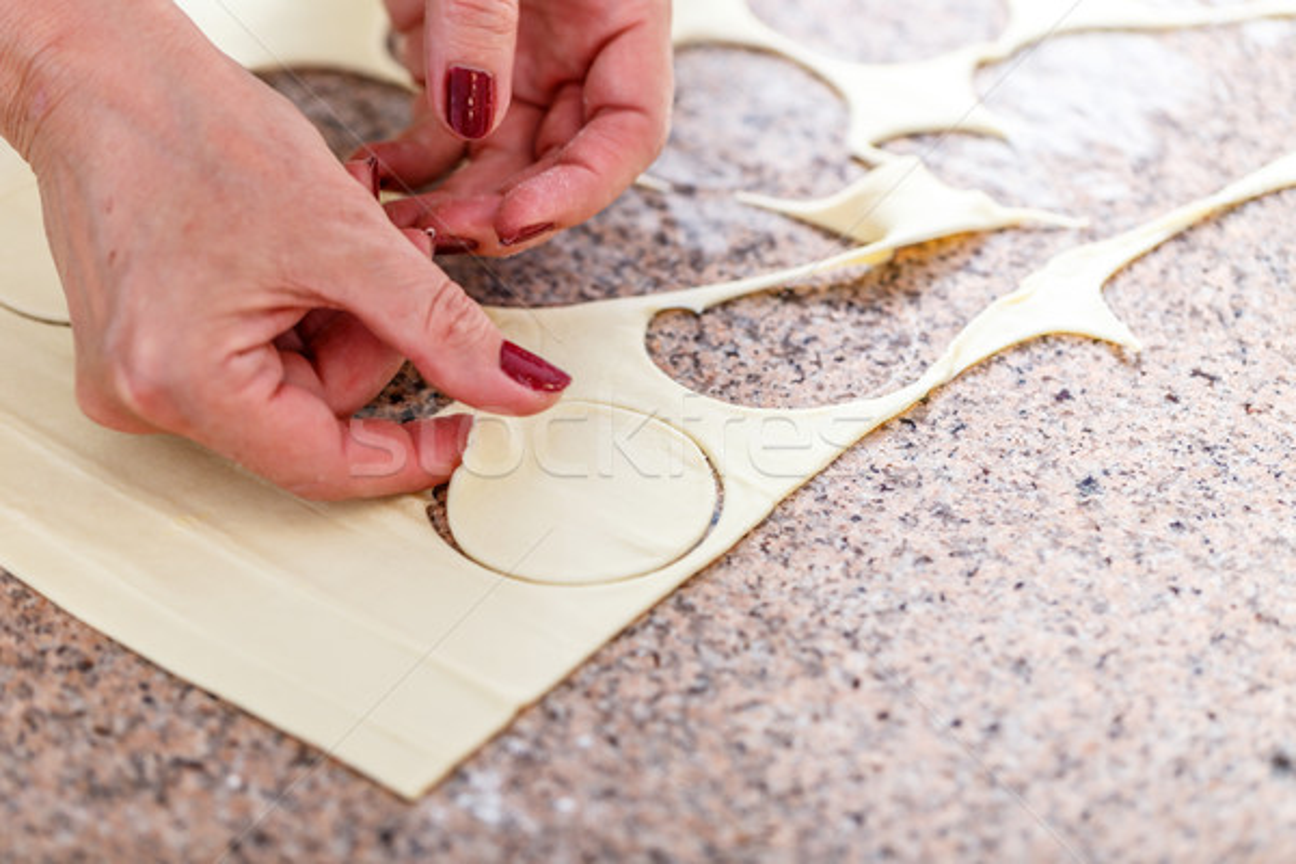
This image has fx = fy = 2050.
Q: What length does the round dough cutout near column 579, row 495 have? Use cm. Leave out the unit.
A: 5.8
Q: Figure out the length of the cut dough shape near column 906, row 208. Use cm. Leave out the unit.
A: 9.0
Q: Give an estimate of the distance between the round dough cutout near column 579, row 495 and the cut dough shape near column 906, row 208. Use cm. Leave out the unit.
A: 13.9
